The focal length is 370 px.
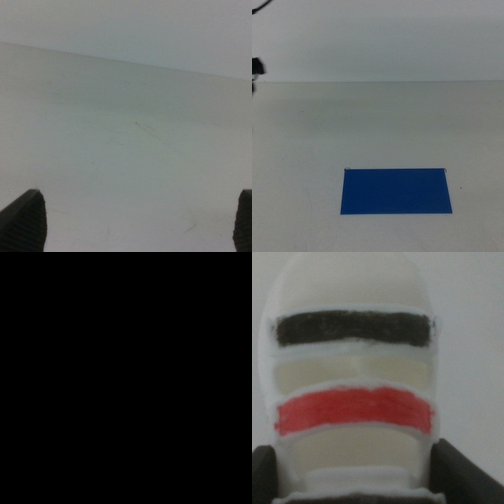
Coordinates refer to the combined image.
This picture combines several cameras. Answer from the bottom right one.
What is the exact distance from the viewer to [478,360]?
0.258m

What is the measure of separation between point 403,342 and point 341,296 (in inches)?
0.84

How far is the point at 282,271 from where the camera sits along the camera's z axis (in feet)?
0.796

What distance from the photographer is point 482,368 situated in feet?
0.848

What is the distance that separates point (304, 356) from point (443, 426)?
0.586 feet

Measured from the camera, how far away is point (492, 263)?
25.2 centimetres

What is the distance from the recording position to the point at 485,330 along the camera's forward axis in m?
0.256

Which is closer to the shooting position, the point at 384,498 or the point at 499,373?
the point at 384,498

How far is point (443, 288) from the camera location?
25.2 cm

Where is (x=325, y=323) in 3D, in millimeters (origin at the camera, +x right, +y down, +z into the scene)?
(-14, -15, 99)

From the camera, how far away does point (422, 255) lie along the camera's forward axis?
0.816 ft

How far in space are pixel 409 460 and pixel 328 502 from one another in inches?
1.01

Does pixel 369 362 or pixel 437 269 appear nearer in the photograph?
pixel 369 362

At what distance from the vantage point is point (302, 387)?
3.84 inches

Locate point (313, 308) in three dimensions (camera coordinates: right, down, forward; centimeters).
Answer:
(-1.8, -1.9, 10.0)

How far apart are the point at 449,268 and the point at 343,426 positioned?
18.5 centimetres

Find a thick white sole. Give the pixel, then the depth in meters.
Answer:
[348, 372], 0.101 meters

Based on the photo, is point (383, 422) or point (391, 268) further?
point (391, 268)
